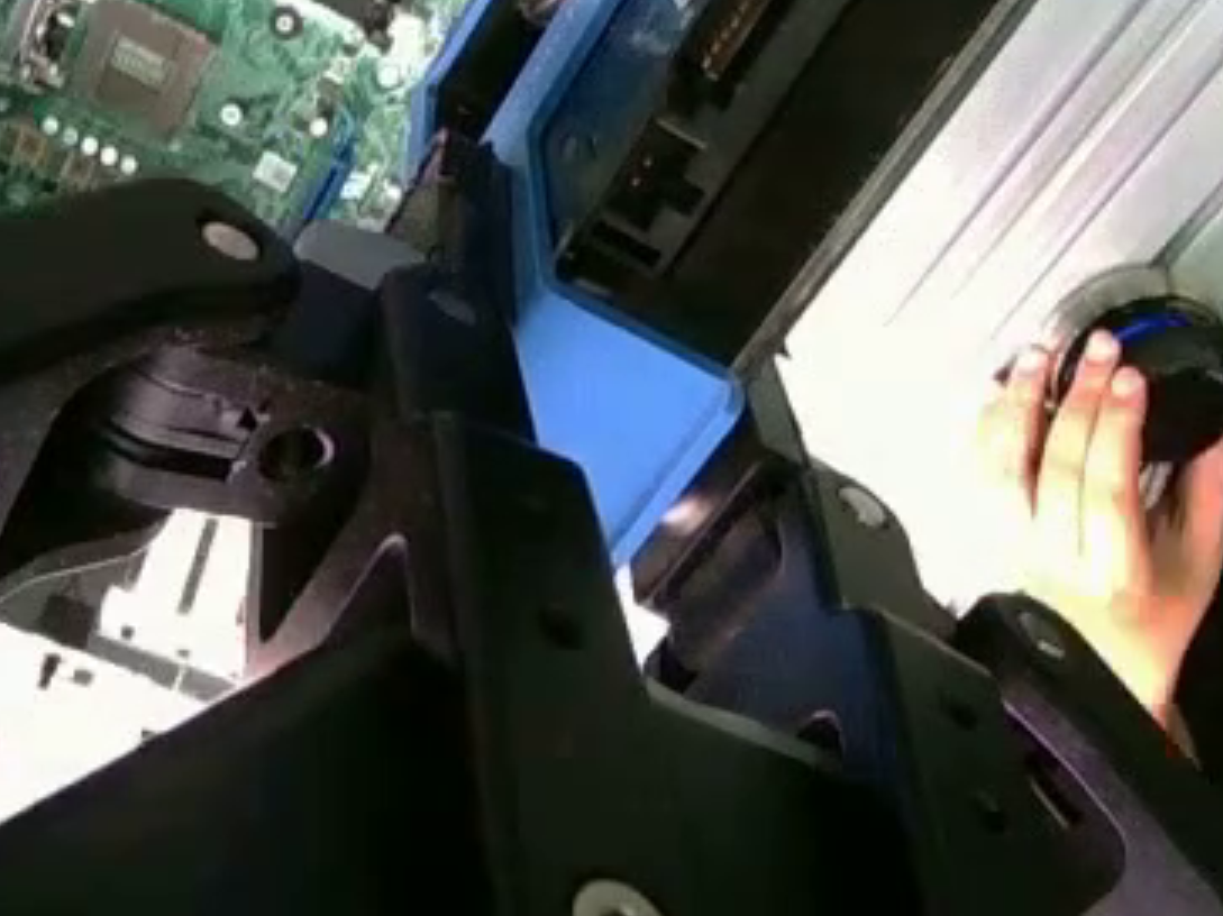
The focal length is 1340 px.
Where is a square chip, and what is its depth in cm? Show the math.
Pixel: (139, 62)
Edge pixels: (83, 40), (195, 88)
Span in pixels = sqrt((195 - 83)^2 + (88 - 40)^2) = 122 px
Real span: about 4.0 cm
Distance from the camera = focal length * real span / span in pixels = 1340 * 4.0 / 122 = 43.9 cm
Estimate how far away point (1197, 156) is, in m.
0.494
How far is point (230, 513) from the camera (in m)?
0.108
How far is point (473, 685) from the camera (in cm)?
7.6
